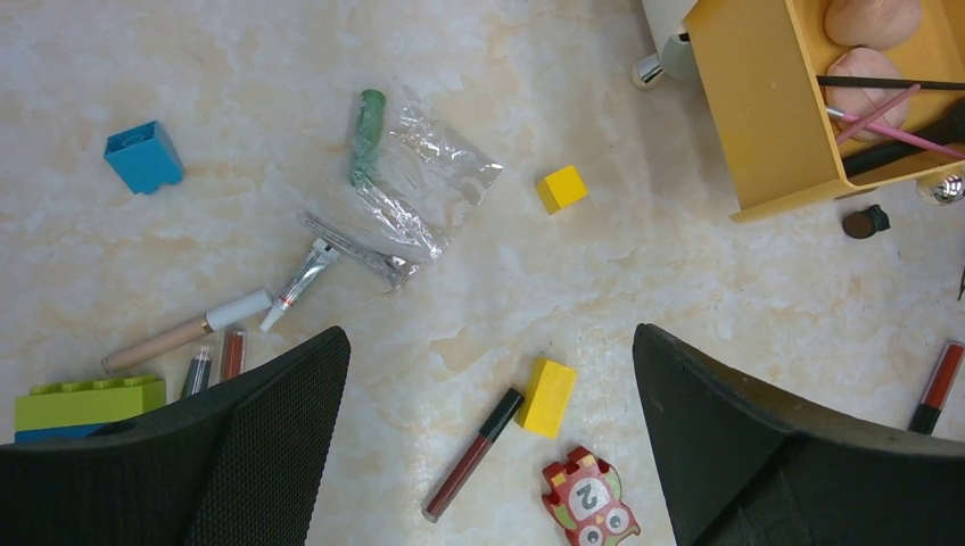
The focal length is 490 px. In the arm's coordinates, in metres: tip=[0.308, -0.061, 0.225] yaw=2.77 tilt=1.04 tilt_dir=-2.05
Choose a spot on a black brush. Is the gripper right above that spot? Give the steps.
Black brush: at (942, 131)
Going straight down, the gripper lands at: (436, 346)
Error right in the image ≈ 0.320 m
Error up in the image ≈ 0.138 m
Image right, in the arm's axes = (cos(yaw), sin(yaw)) = (cos(2.77), sin(2.77)) = (-0.932, 0.363)
Image up, in the arm's axes = (-sin(yaw), cos(yaw)) = (-0.363, -0.932)
Move = error right * image right + error up * image up = 0.320 * (-0.932, 0.363) + 0.138 * (-0.363, -0.932) = (-0.348, -0.012) m
Target = tip + move = (0.308, -0.061) + (-0.348, -0.012) = (-0.040, -0.073) m
Length of the move = sqrt((-0.348)^2 + (-0.012)^2) = 0.348 m
Lined up (within 0.02 m)? 0.348 >= 0.02, so no
